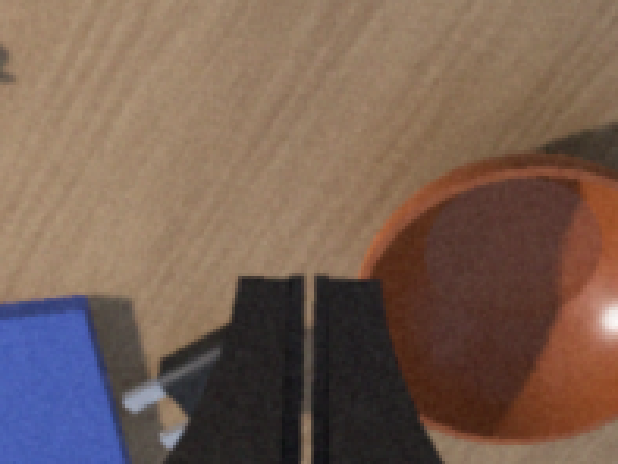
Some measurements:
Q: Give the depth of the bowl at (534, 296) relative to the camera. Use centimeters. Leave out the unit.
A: 52
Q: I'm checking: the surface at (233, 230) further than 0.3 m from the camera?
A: yep
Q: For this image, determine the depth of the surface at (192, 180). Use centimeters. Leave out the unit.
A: 50
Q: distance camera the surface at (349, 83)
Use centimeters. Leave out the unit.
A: 47
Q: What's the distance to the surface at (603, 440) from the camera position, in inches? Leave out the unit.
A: 22
